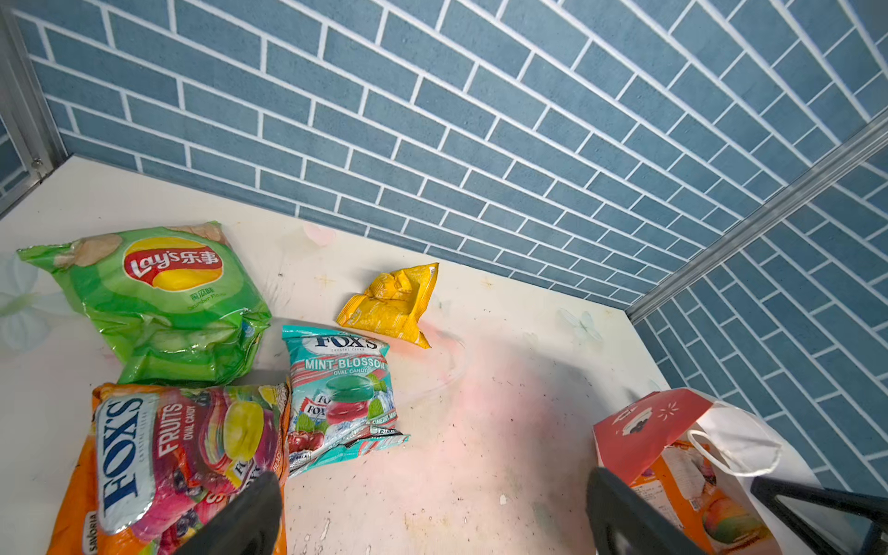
- Looking at the wrist camera feed, what's the up/down separation between the orange snack packet near column 189, row 500 and the gripper's pointing line? Use centimeters. Answer in a sentence.
- In the wrist camera image, the vertical offset of the orange snack packet near column 189, row 500 from the gripper's pointing line is 10.1 centimetres down.
- I need to know whether the bag near column 343, row 421 is less than 31 centimetres from the hand's fingertips. Return a boolean.
- true
- how far in front of the tool tip is the orange snack packet near column 189, row 500, along the approach
Use centimeters. Answer in a sentence.
- Counting only the direction the gripper points, the orange snack packet near column 189, row 500 is ahead of the jaw tips by 6.2 centimetres.
- to reach the orange snack packet near column 189, row 500 do the jaws go right? Return a boolean.
- false
